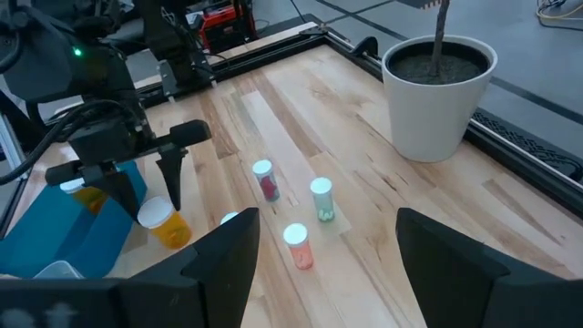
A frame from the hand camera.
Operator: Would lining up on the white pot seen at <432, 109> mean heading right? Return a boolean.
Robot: true
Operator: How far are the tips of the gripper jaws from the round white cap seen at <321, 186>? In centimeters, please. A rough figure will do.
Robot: 25 centimeters
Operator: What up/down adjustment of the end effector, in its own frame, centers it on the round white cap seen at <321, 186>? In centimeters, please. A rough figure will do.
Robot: down by 9 centimeters
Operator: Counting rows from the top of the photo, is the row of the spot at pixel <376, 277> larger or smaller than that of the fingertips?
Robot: larger
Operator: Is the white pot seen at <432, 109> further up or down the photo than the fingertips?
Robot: up
